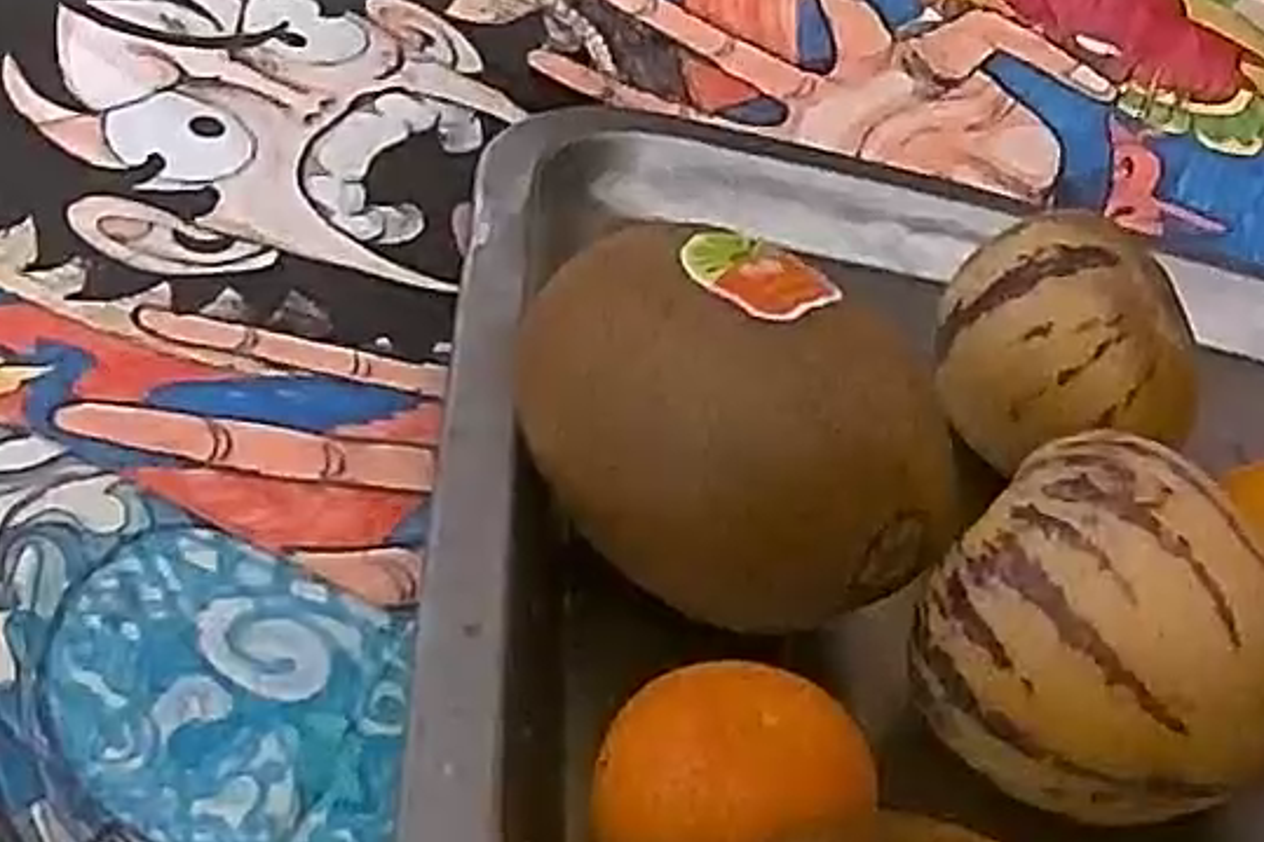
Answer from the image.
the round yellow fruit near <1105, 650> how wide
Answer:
About 0.048 m, judging by the image.
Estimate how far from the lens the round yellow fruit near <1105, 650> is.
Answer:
It's roughly 0.206 m from the lens.
